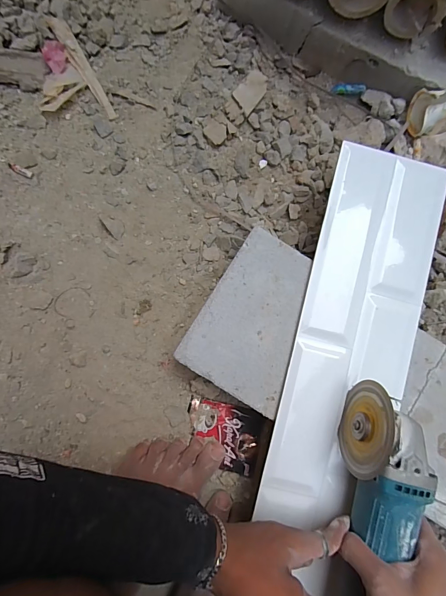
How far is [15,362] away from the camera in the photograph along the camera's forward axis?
41.1cm

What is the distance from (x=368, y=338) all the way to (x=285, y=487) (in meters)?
0.21

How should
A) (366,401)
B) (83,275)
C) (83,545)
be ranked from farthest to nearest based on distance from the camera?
(83,275)
(366,401)
(83,545)

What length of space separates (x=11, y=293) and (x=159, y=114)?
1.074 ft

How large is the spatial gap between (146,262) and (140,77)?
288mm

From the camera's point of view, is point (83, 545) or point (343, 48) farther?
point (343, 48)

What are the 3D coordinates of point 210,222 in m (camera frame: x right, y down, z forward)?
(-0.018, -0.112, 0.485)

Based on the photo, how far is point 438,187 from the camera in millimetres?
417

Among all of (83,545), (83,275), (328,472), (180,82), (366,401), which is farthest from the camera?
(180,82)

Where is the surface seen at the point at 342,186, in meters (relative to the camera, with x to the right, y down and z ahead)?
(0.151, -0.141, 0.410)

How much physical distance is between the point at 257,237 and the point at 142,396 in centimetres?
26.9

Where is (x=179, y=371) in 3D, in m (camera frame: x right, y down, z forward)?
(-0.062, 0.105, 0.464)

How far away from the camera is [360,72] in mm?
507

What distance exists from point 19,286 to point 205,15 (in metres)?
0.49

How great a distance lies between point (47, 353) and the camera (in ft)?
1.41

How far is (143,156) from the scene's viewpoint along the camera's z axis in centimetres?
47.5

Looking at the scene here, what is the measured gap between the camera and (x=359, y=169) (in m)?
0.41

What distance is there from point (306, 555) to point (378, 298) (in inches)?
11.35

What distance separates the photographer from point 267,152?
508 millimetres

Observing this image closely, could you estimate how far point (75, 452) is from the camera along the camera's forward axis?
436 millimetres

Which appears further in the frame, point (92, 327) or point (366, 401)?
point (92, 327)

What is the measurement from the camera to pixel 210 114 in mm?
500

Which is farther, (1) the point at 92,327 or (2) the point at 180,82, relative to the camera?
(2) the point at 180,82
